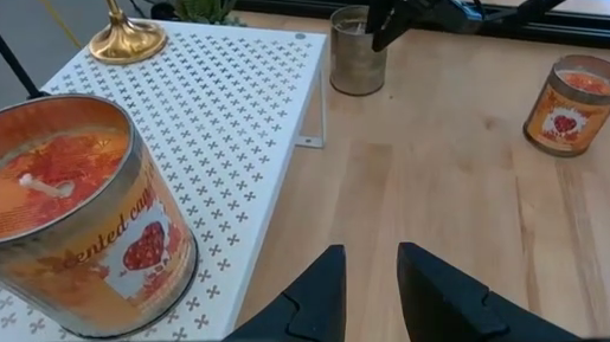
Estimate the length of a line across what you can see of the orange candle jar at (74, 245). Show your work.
Actual size ≈ 11.0 cm
Edge pixels: (2, 110), (121, 333)
Size in pixels = √((121 - 2)² + (333 - 110)²) = 253 px
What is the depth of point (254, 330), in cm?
6.1
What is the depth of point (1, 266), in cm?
12.4
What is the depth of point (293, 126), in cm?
28.1
